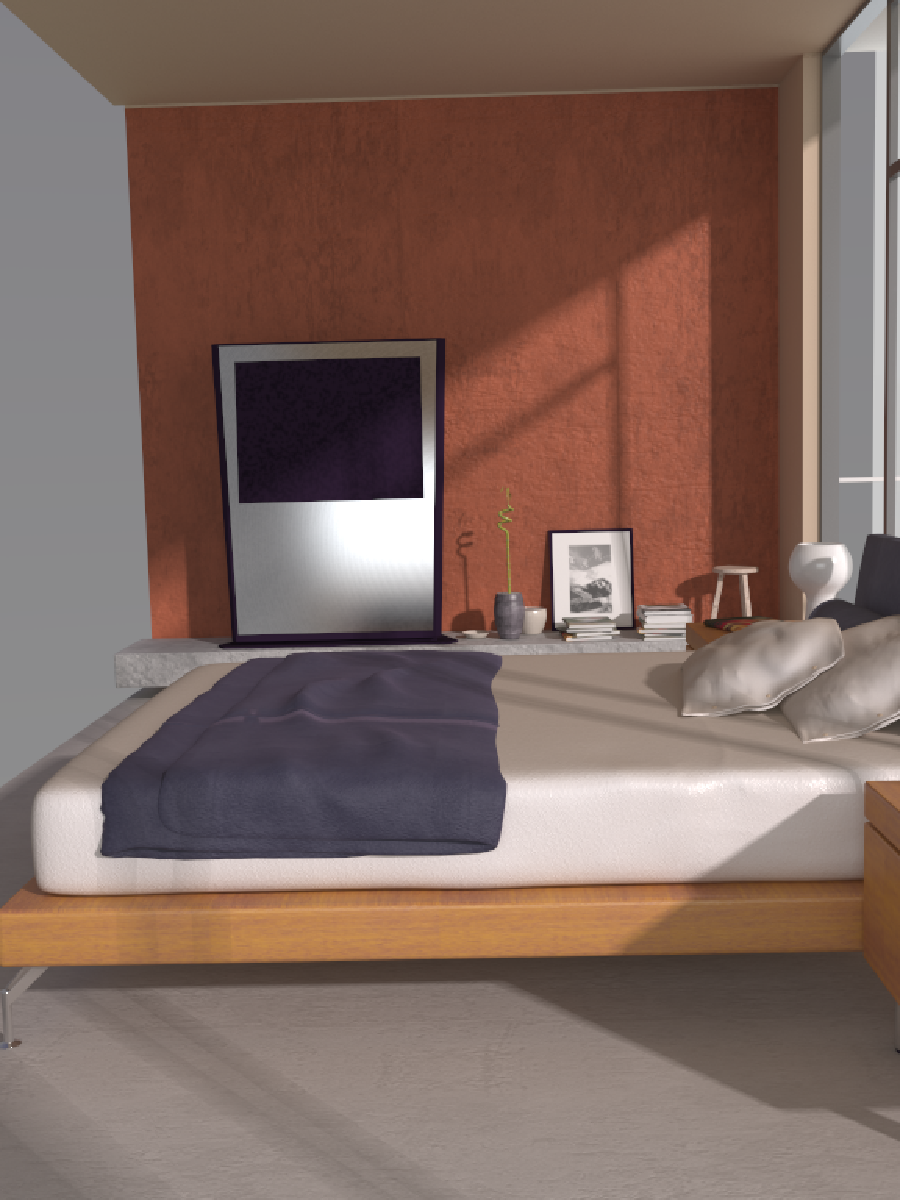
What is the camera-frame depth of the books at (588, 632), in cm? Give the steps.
Edge pixels: (563, 634), (619, 631)
Real size parallel to the image plane ≈ 30.0 cm
Size in the image = √((619 − 563)² + (634 − 631)²) = 56 px
Focal length ≈ 1390 px
Distance = focal length × real size ÷ size in the image = 1390 × 30.0 ÷ 56 = 744.6 cm
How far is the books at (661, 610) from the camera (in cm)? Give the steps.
Edge pixels: (637, 608), (691, 612)
Real size parallel to the image plane ≈ 28.5 cm
Size in the image = √((691 − 637)² + (612 − 608)²) = 54 px
Distance = focal length × real size ÷ size in the image = 1390 × 28.5 ÷ 54 = 733.6 cm
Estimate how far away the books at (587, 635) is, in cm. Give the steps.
Edge pixels: (563, 635), (619, 635)
Real size parallel to the image plane ≈ 29.6 cm
Size in the image = 619 − 563 = 56 px
Distance = focal length × real size ÷ size in the image = 1390 × 29.6 ÷ 56 = 734.7 cm
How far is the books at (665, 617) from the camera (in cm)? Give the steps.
Edge pixels: (637, 616), (692, 615)
Real size parallel to the image plane ≈ 29.0 cm
Size in the image = √((692 − 637)² + (616 − 615)²) = 55 px
Distance = focal length × real size ÷ size in the image = 1390 × 29.0 ÷ 55 = 732.9 cm
